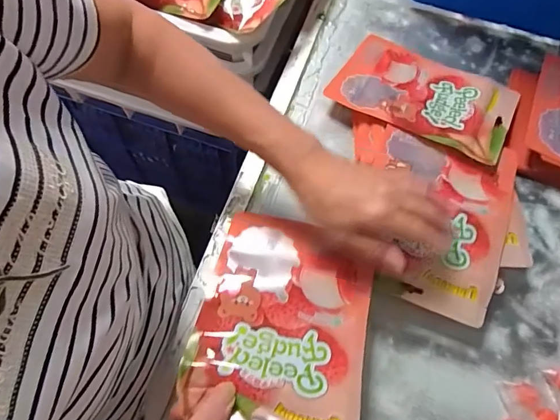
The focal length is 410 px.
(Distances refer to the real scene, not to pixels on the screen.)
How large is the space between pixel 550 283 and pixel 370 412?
10.03 inches

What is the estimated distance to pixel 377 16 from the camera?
0.604m

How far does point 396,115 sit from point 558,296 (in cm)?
27.4

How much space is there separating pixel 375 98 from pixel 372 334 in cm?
29.0

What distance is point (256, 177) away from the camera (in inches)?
19.47

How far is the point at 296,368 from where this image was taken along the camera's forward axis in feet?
1.176

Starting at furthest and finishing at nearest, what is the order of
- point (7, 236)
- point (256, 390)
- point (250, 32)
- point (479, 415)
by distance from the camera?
point (250, 32) → point (479, 415) → point (256, 390) → point (7, 236)

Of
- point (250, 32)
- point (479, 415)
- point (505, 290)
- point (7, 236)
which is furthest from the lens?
point (250, 32)

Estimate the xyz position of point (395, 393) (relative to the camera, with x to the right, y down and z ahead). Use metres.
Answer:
(0.118, 0.187, 0.417)

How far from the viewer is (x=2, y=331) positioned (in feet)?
0.771

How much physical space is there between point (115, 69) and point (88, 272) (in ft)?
0.627

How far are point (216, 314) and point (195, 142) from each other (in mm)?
492

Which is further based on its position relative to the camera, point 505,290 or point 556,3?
point 556,3

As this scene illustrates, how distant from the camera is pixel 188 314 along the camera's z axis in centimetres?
43.0

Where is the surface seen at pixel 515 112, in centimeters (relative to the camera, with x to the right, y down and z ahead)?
(29.6, -12.3, 51.6)

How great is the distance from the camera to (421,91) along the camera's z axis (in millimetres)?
537

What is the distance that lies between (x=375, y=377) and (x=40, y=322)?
0.314m

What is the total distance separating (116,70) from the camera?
0.365m

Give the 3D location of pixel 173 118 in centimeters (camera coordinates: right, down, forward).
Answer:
(-18.1, -15.6, 69.6)

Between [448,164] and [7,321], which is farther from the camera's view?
[448,164]

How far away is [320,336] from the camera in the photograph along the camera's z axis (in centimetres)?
38.2

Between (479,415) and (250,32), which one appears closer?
(479,415)

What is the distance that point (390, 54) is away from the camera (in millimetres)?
567
